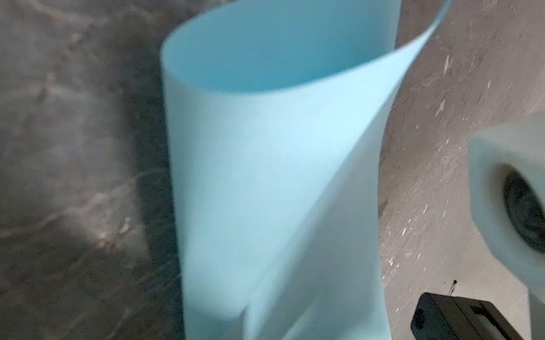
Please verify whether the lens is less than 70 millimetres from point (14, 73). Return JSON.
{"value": true}
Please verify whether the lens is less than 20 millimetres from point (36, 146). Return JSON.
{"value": false}
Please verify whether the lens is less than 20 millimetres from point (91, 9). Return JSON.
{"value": false}
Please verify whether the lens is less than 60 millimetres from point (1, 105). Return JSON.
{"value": true}
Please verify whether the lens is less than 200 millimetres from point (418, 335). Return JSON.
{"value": true}
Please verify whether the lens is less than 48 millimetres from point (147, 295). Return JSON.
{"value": false}
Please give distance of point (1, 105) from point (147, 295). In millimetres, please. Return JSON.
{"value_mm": 42}
